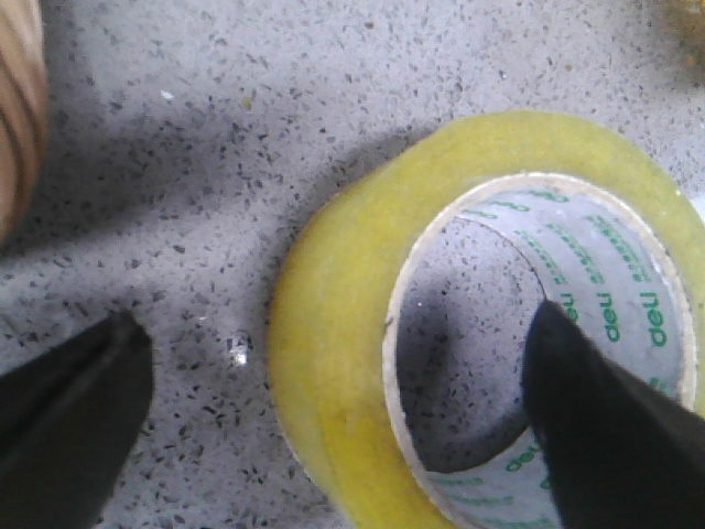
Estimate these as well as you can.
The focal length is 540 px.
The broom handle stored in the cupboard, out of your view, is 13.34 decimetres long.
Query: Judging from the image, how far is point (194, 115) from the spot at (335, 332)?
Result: Somewhere around 7.8 cm.
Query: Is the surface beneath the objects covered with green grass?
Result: No, it is a speckled grey surface.
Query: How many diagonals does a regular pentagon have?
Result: A regular pentagon has five diagonals.
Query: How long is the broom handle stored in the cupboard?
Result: 13.34 decimetres.
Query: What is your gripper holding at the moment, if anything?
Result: Nothing visible.
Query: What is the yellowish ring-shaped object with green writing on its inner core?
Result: It is a roll of adhesive tape.
